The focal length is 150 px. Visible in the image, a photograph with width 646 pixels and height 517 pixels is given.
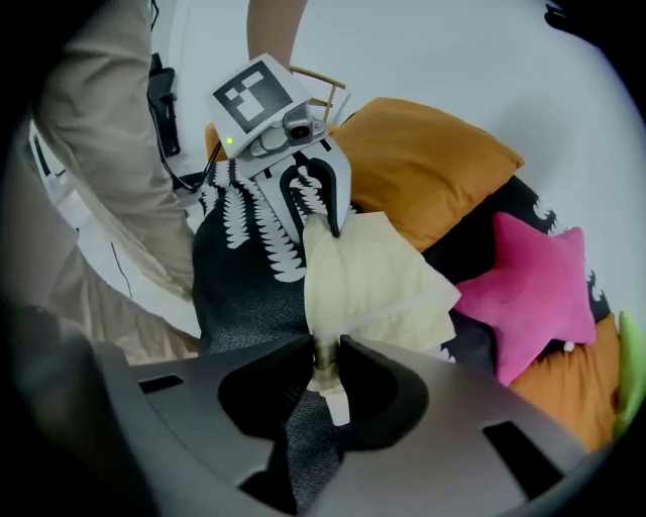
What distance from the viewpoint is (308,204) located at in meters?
0.333

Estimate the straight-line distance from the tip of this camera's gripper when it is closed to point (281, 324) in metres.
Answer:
0.081

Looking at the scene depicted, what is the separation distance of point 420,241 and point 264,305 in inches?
11.49

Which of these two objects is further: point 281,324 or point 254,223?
point 254,223

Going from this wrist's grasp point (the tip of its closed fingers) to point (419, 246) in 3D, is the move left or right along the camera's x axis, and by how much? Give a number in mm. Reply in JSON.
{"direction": "right", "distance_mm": 196}

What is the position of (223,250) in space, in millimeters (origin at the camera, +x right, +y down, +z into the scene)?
(-162, -17, 220)

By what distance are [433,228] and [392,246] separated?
15.7cm

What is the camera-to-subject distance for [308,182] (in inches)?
16.35

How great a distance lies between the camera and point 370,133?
1.087ft

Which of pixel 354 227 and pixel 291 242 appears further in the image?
pixel 291 242

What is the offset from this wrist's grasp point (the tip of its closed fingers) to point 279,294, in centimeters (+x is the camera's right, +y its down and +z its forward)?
(-5.2, -1.0, 8.8)

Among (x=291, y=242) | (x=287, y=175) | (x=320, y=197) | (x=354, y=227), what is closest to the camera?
(x=287, y=175)

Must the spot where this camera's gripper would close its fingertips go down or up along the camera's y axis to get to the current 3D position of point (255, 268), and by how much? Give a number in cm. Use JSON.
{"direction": "up", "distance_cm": 4.3}

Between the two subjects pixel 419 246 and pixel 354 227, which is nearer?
pixel 354 227

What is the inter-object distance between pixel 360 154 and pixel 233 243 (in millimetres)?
359

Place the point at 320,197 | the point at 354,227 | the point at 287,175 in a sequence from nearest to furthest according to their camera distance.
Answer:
the point at 287,175
the point at 354,227
the point at 320,197

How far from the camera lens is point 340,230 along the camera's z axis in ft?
0.623

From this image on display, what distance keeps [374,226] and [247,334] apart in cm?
20.8

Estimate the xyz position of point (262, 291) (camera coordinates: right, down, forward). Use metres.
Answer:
(-0.081, 0.040, 0.193)

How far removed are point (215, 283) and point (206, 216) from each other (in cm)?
16.1

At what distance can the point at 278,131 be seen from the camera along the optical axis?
122 mm

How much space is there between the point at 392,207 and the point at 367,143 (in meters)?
0.206

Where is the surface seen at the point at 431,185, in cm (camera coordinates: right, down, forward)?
(20.5, -14.6, 23.7)

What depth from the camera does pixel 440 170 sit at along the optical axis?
226 millimetres

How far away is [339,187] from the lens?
0.563 ft

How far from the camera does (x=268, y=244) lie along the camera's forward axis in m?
0.240

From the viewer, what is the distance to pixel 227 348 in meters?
0.141
